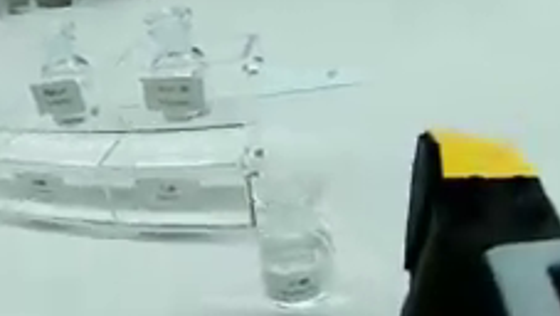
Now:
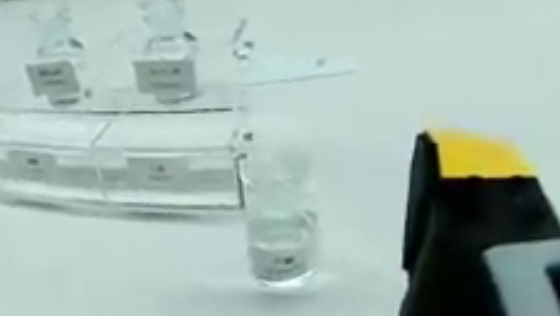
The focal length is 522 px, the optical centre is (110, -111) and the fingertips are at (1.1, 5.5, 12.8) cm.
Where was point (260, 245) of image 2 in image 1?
[274, 269]
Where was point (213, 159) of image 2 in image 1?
[223, 176]
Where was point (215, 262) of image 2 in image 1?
[227, 283]
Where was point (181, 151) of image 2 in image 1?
[191, 169]
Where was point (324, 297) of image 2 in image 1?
out of view
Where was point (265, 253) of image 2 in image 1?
[279, 276]
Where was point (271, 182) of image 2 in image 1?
[284, 203]
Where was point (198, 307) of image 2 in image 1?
out of view
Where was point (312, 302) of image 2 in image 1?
out of view
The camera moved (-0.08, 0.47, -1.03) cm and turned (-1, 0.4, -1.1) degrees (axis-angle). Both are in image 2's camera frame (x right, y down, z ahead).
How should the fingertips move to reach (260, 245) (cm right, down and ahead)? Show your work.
In image 1: (274, 269)
Lens distortion: too large to triangulate
Depth by eye ≈ 23.3 cm
Right of the camera ≈ 8.4 cm
Down from the camera ≈ 19.9 cm
Offset = (right, down, depth) - fingertips = (8.4, 19.9, 23.3) - (1.1, 5.5, 12.8) = (7.3, 14.4, 10.5) cm
Would the fingertips close on that exact spot? no
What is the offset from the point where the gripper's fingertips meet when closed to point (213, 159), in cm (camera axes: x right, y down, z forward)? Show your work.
In image 1: (223, 176)
Lens distortion: too large to triangulate
Depth by eye ≈ 34.5 cm
Right of the camera ≈ 7.7 cm
Down from the camera ≈ 20.0 cm
Offset = (right, down, depth) - fingertips = (7.7, 20.0, 34.5) - (1.1, 5.5, 12.8) = (6.6, 14.5, 21.7) cm
Would the fingertips close on that exact spot? no
